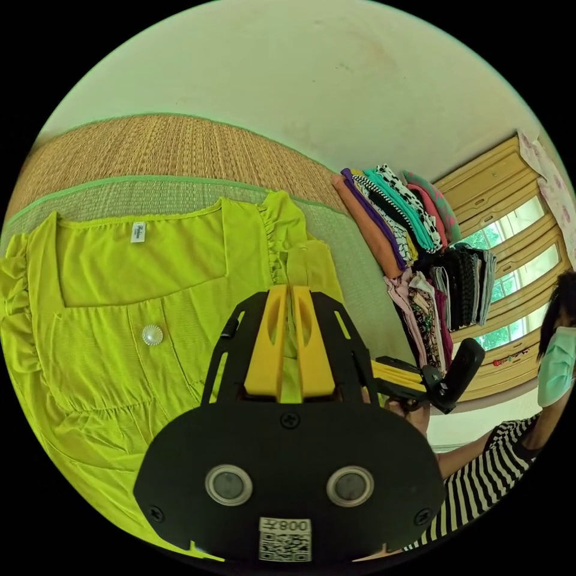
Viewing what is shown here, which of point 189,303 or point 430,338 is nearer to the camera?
point 189,303

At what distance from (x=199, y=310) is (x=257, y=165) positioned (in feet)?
1.495

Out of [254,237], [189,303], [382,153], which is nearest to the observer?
[189,303]

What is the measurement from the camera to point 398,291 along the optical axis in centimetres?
68.7

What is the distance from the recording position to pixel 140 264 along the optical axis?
186mm

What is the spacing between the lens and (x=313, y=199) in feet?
1.786

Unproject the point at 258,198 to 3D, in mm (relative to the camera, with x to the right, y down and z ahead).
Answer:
(-77, -231, 377)

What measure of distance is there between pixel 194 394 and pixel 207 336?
0.085 metres

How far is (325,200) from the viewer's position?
0.607 meters

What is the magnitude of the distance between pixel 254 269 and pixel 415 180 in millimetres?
1381

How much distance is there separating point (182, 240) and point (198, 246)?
0.097 ft

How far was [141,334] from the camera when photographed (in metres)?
0.164

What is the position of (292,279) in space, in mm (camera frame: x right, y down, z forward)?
(6, -26, 326)

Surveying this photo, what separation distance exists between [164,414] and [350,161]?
4.047 ft

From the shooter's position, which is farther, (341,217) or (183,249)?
(341,217)

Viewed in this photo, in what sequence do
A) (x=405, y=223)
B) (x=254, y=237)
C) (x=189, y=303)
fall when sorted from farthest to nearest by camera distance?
1. (x=405, y=223)
2. (x=254, y=237)
3. (x=189, y=303)

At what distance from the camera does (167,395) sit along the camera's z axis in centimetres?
15.9

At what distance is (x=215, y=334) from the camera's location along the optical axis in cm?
22.7

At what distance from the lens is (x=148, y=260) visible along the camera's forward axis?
19.5 cm

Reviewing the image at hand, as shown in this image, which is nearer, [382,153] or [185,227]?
[185,227]

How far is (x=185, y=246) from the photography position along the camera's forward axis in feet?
0.780

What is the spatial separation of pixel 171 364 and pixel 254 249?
0.771 feet

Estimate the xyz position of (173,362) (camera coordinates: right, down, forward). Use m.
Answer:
(-0.153, 0.092, 0.180)
